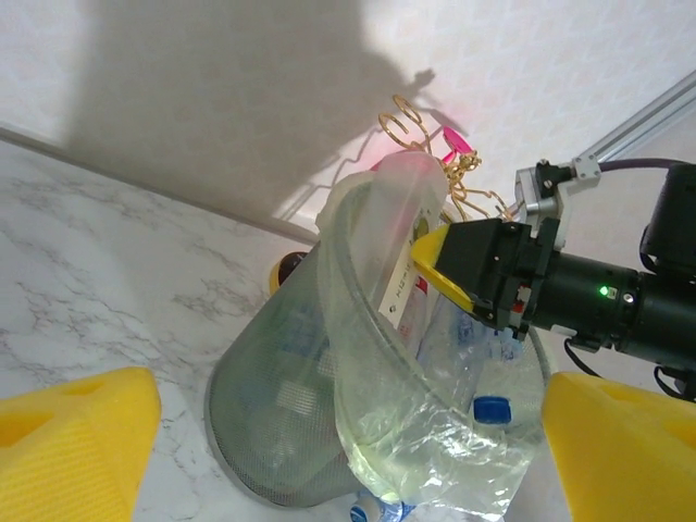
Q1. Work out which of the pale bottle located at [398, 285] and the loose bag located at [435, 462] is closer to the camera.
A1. The loose bag.

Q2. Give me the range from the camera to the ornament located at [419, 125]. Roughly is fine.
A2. Around 63 centimeters.

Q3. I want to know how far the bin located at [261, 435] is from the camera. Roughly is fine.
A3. Around 39 centimeters.

